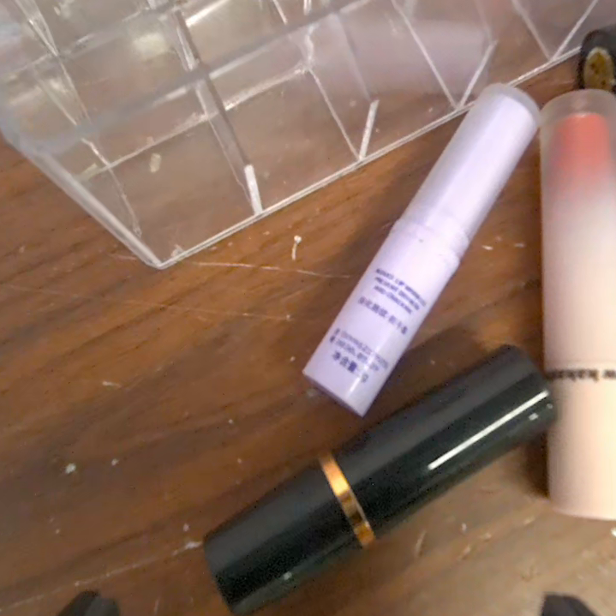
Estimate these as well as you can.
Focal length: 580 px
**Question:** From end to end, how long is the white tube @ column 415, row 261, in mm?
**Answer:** 84

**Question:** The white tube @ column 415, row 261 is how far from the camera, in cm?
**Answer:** 13.3

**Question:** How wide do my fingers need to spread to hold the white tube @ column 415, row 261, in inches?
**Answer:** 0.7

